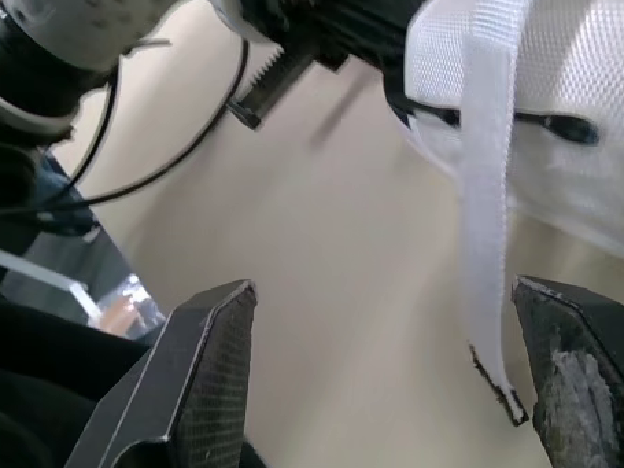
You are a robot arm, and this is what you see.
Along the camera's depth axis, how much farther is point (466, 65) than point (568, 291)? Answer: 28 millimetres
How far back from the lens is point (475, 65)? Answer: 111 millimetres
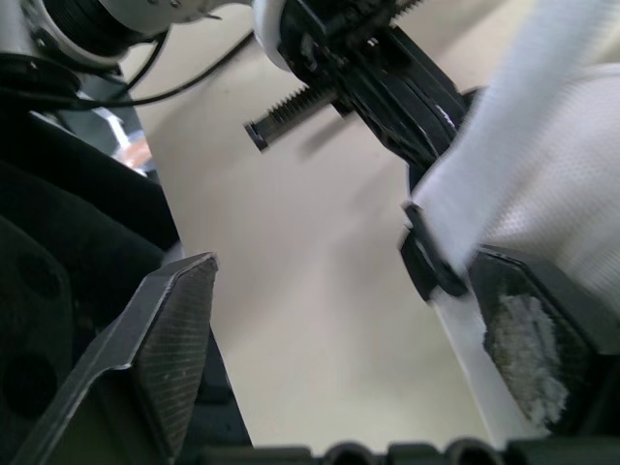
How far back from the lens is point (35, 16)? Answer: 212 millimetres
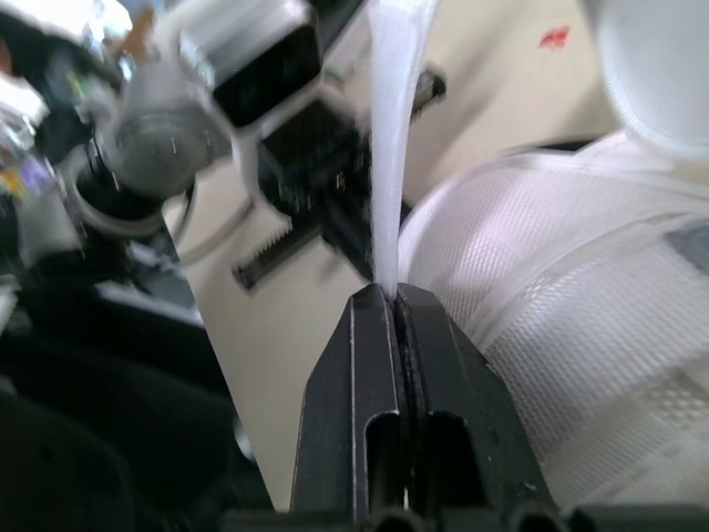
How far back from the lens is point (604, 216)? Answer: 99 millimetres
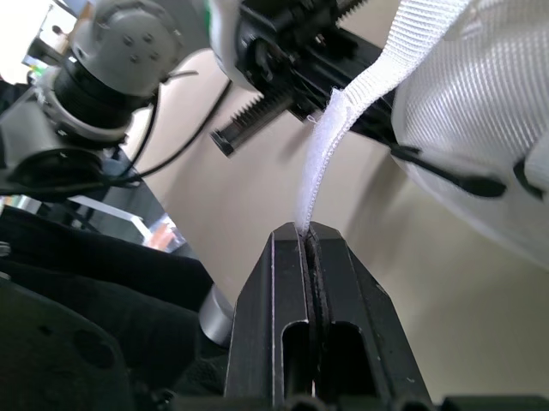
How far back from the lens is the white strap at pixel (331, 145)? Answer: 86 millimetres
